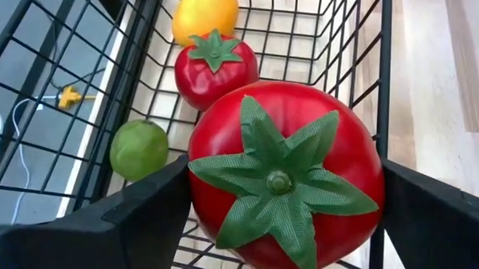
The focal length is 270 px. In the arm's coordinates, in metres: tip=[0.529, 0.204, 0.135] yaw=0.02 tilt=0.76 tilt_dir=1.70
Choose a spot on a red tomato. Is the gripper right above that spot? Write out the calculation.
Red tomato: pixel (284, 172)
Where the gripper would land: (282, 167)
Error right in the image ~ 0.002 m
Error up in the image ~ -0.009 m
Image right, in the arm's axes = (cos(yaw), sin(yaw)) = (cos(0.02), sin(0.02)) = (1.000, 0.020)
Image up, in the arm's axes = (-sin(yaw), cos(yaw)) = (-0.020, 1.000)
Move = error right * image right + error up * image up = 0.002 * (1.000, 0.020) + (-0.009) * (-0.020, 1.000) = (0.002, -0.009) m
Goal = tip + move = (0.529, 0.204) + (0.002, -0.009) = (0.531, 0.195) m
Length of the move = sqrt(0.002**2 + (-0.009)**2) = 0.009 m
Lined up (within 0.02 m)? 0.009 < 0.02, so yes
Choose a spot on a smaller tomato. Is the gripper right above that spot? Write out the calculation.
Smaller tomato: pixel (214, 67)
Where the gripper would land: (282, 167)
Error right in the image ~ -0.049 m
Error up in the image ~ 0.093 m
Image right, in the arm's axes = (cos(yaw), sin(yaw)) = (cos(0.02), sin(0.02)) = (1.000, 0.020)
Image up, in the arm's axes = (-sin(yaw), cos(yaw)) = (-0.020, 1.000)
Move = error right * image right + error up * image up = -0.049 * (1.000, 0.020) + 0.093 * (-0.020, 1.000) = (-0.051, 0.092) m
Goal = tip + move = (0.529, 0.204) + (-0.051, 0.092) = (0.478, 0.296) m
Length of the move = sqrt((-0.051)**2 + 0.092**2) = 0.105 m
Lined up (within 0.02 m)? 0.105 >= 0.02, so no
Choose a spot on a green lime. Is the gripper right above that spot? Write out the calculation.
Green lime: pixel (139, 148)
Where the gripper would land: (282, 167)
Error right in the image ~ -0.114 m
Error up in the image ~ 0.040 m
Image right, in the arm's axes = (cos(yaw), sin(yaw)) = (cos(0.02), sin(0.02)) = (1.000, 0.020)
Image up, in the arm's axes = (-sin(yaw), cos(yaw)) = (-0.020, 1.000)
Move = error right * image right + error up * image up = -0.114 * (1.000, 0.020) + 0.040 * (-0.020, 1.000) = (-0.115, 0.038) m
Goal = tip + move = (0.529, 0.204) + (-0.115, 0.038) = (0.414, 0.242) m
Length of the move = sqrt((-0.115)**2 + 0.038**2) = 0.121 m
Lined up (within 0.02 m)? 0.121 >= 0.02, so no
